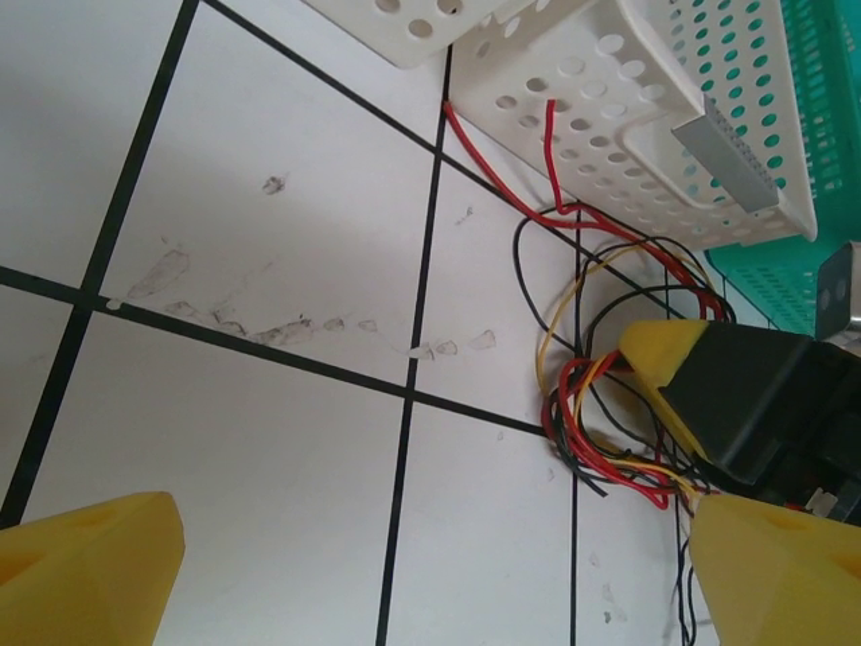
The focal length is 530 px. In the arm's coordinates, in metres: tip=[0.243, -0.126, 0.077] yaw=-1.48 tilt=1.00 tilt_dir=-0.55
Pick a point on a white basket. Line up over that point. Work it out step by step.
White basket: at (606, 57)
Where the gripper would land: (259, 505)
Offset right in the picture: about 0.077 m
Offset up in the picture: about 0.146 m
Picture right, in the arm's axes = (cos(yaw), sin(yaw)) = (cos(-1.48), sin(-1.48)) = (0.091, -0.996)
Picture up, in the arm's axes = (-sin(yaw), cos(yaw)) = (0.996, 0.091)
Move = offset right * picture right + offset up * picture up = 0.077 * (0.091, -0.996) + 0.146 * (0.996, 0.091) = (0.152, -0.063) m
Goal = tip + move = (0.243, -0.126) + (0.152, -0.063) = (0.395, -0.189) m
Length of the move = sqrt(0.152^2 + (-0.063)^2) = 0.165 m
Lined up already (within 0.02 m)? 0.165 >= 0.02, so no
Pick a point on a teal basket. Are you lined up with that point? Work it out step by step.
Teal basket: at (772, 272)
Where the gripper would land: (259, 505)
Offset right in the picture: about 0.349 m
Offset up in the picture: about 0.150 m
Picture right, in the arm's axes = (cos(yaw), sin(yaw)) = (cos(-1.48), sin(-1.48)) = (0.091, -0.996)
Picture up, in the arm's axes = (-sin(yaw), cos(yaw)) = (0.996, 0.091)
Move = offset right * picture right + offset up * picture up = 0.349 * (0.091, -0.996) + 0.150 * (0.996, 0.091) = (0.181, -0.334) m
Goal = tip + move = (0.243, -0.126) + (0.181, -0.334) = (0.424, -0.460) m
Length of the move = sqrt(0.181^2 + (-0.334)^2) = 0.380 m
Lined up (within 0.02 m)? 0.380 >= 0.02, so no
